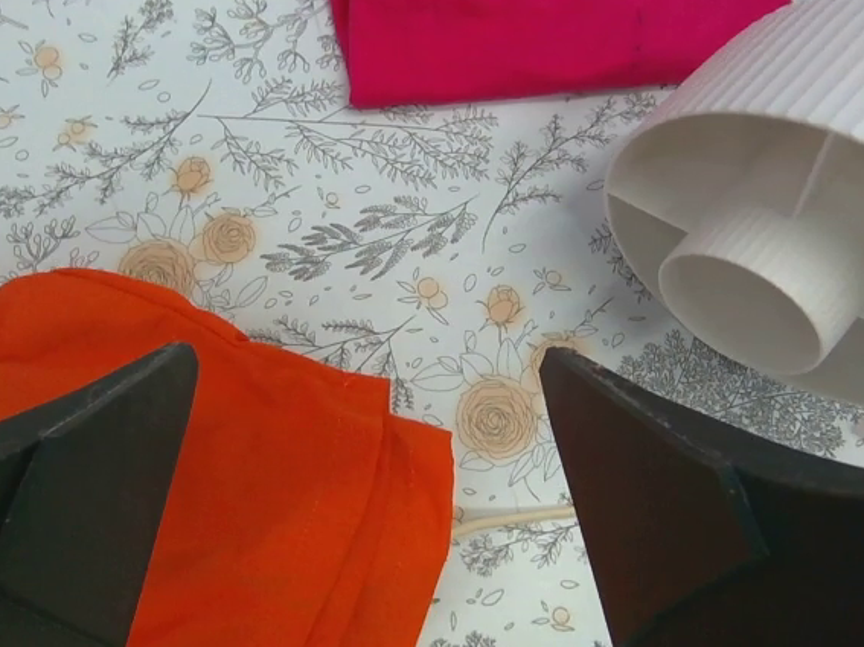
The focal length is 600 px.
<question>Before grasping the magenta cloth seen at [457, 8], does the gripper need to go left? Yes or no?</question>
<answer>no</answer>
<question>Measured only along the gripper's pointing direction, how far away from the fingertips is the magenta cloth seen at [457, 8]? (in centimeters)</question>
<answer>22.9</answer>
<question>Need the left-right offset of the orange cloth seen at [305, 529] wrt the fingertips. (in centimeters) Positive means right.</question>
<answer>-2.5</answer>
